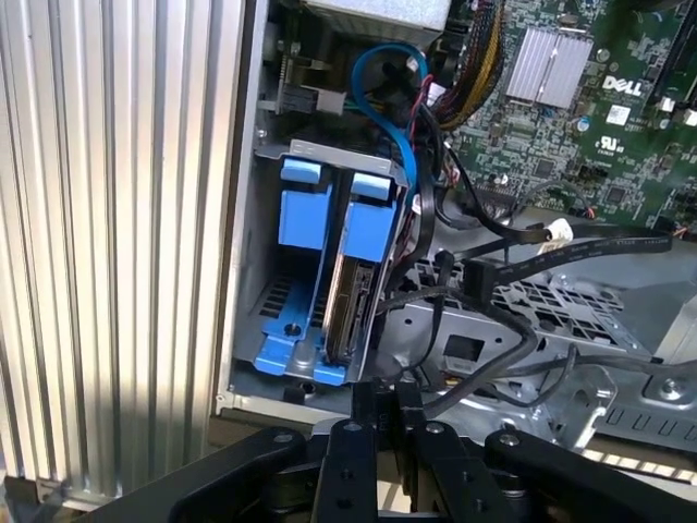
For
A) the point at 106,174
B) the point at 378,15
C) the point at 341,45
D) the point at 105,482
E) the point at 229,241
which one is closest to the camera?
the point at 378,15

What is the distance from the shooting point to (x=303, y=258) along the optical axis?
1.138 feet

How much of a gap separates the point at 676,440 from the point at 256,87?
356mm

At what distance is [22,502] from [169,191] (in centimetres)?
46.0

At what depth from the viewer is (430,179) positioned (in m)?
0.230

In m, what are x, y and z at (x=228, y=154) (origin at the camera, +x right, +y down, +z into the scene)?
(-0.097, -0.090, 0.344)

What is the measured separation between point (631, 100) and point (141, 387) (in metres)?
0.495

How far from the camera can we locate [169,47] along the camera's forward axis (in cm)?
31.5

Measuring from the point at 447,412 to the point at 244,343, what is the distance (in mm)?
131

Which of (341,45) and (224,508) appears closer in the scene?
(224,508)

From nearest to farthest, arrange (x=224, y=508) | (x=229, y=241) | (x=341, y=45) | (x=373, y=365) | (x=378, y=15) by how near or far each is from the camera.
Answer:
(x=224, y=508), (x=378, y=15), (x=229, y=241), (x=341, y=45), (x=373, y=365)

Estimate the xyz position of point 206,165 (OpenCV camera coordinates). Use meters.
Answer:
(-0.115, -0.082, 0.347)

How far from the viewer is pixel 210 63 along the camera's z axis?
0.317m

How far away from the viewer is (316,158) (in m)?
0.186

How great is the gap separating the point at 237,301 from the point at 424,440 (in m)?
0.127

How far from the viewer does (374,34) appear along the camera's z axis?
0.195 m

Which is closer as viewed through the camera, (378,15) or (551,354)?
(378,15)

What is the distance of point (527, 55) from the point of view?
277mm

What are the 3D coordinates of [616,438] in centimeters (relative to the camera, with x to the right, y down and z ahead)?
(19.1, 12.3, 30.4)

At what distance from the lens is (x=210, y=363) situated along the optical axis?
22.1cm

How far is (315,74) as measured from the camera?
21.8 centimetres

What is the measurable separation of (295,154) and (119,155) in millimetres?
234
